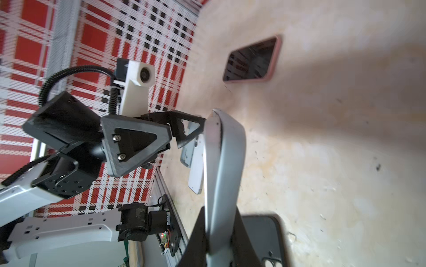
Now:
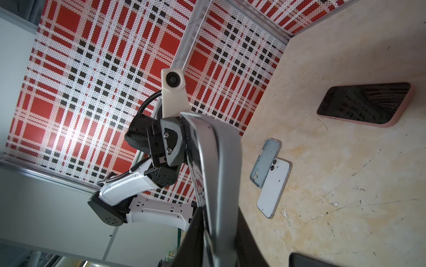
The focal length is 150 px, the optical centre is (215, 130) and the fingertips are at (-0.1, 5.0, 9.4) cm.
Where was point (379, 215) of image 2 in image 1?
[267, 159]
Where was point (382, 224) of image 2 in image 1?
[269, 166]
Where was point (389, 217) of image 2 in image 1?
[272, 159]
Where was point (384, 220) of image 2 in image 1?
[270, 162]
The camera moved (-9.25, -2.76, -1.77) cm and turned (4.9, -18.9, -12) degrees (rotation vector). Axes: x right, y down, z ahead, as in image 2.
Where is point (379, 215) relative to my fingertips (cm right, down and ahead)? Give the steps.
Match in image 1: (267, 159)
Lens distortion: small
Corrected for the turn = (267, 159) rotated by (-4.9, 18.9, 12) degrees = (323, 198)
Disparity in x = 323 − 379 = -56 px
Pixels from centre = 323 − 215 = 108 px
Depth = (focal length × move right − pixels from centre × move ahead) / disparity = (150 × (-9.25) − 108 × (-1.77)) / (-56) = (-1387.5 − (-191.16)) / (-56) = -1196.34 / (-56) = 21.4 cm
Right of the camera ≈ 23.6 cm
Down from the camera ≈ 11.4 cm
Offset = (right, down, depth) − fingertips = (23.6, 11.4, 21.4) − (-0.1, 5.0, 9.4) = (23.7, 6.4, 12.0) cm
Would closing now pinch that exact spot? no
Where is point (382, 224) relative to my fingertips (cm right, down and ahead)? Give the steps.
Match in image 1: (269, 166)
Lens distortion: small
Corrected for the turn = (269, 166) rotated by (-4.9, 18.9, 12) degrees = (325, 208)
Disparity in x = 325 − 382 = -57 px
Pixels from centre = 325 − 215 = 110 px
Depth = (focal length × move right − pixels from centre × move ahead) / disparity = (150 × (-9.25) − 110 × (-1.77)) / (-57) = (-1387.5 − (-194.7)) / (-57) = -1192.8 / (-57) = 20.9 cm
Right of the camera ≈ 23.4 cm
Down from the camera ≈ 12.4 cm
Offset = (right, down, depth) − fingertips = (23.4, 12.4, 20.9) − (-0.1, 5.0, 9.4) = (23.5, 7.4, 11.5) cm
Would closing now pinch that exact spot? no
